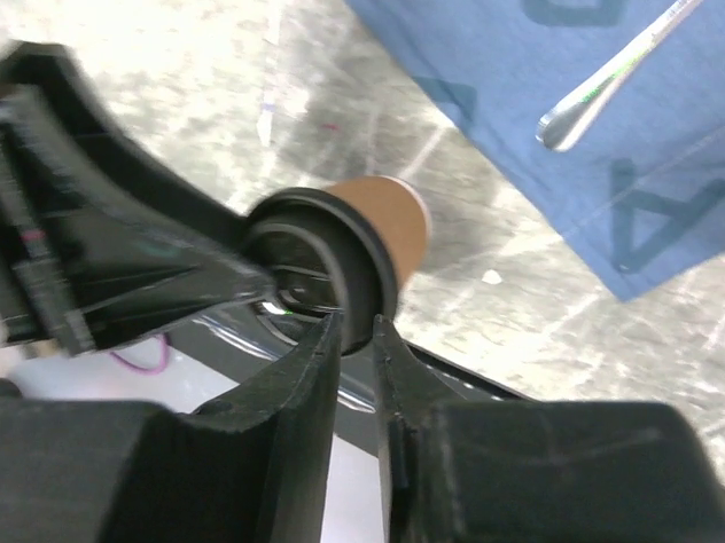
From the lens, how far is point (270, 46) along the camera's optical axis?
278 mm

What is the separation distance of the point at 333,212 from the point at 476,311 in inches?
5.26

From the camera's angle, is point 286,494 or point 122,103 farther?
point 122,103

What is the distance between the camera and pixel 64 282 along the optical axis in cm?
16.1

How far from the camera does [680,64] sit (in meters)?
0.19

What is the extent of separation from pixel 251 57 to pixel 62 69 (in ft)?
0.45

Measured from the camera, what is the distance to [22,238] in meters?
0.15

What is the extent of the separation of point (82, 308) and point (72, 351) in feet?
0.06

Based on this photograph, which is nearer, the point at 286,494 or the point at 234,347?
the point at 286,494

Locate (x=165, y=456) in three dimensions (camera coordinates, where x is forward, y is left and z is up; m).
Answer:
(0.036, 0.016, -0.015)

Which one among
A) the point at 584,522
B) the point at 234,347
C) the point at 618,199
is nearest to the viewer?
the point at 584,522

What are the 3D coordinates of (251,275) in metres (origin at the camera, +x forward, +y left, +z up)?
(0.205, 0.050, -0.002)

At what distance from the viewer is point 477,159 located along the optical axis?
0.814ft

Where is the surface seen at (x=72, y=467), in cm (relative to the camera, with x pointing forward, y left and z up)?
(3.1, 2.0, -1.4)

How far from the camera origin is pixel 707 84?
187 millimetres

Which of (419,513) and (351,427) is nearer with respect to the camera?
(419,513)

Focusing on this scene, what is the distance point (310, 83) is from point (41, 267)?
185 mm

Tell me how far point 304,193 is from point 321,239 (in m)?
0.03

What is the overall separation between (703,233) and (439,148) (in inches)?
5.40

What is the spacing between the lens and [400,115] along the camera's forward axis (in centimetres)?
25.8

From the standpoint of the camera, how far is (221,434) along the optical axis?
0.138 ft

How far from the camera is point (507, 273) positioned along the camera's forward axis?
0.27m

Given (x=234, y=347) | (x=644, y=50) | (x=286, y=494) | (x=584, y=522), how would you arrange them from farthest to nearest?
(x=234, y=347) > (x=644, y=50) > (x=286, y=494) > (x=584, y=522)
